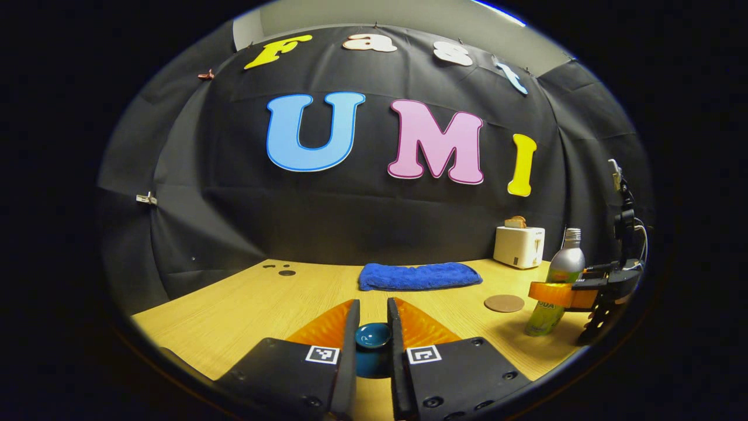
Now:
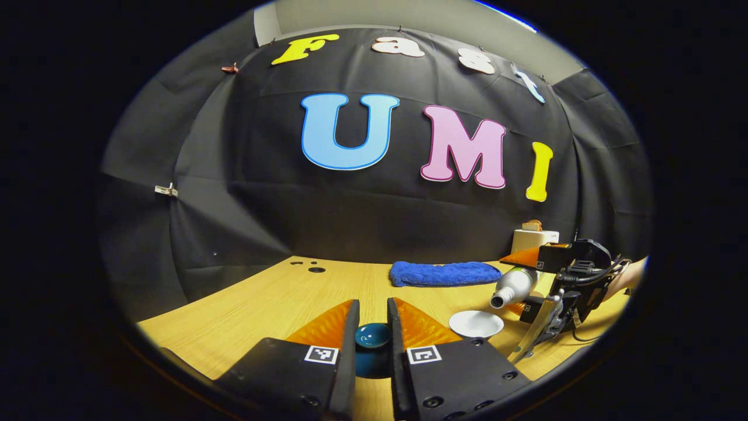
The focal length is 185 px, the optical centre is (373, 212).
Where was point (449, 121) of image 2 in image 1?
[419, 116]
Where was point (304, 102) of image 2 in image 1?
[270, 104]
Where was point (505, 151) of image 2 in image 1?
[482, 144]
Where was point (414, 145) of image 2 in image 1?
[382, 143]
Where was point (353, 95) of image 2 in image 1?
[318, 95]
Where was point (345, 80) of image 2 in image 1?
[312, 80]
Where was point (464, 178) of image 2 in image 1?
[436, 174]
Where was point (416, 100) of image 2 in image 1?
[384, 96]
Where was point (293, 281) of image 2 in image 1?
[264, 284]
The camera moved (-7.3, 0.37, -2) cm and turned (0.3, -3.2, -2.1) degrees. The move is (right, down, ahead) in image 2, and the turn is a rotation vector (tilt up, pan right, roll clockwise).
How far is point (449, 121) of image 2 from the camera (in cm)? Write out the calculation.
Match in image 1: (419, 116)
Lens distortion: too large to triangulate
Depth by eye ≈ 54.6 cm
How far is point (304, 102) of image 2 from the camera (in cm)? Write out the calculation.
Match in image 1: (270, 104)
Lens distortion: too large to triangulate
Depth by eye ≈ 49.9 cm
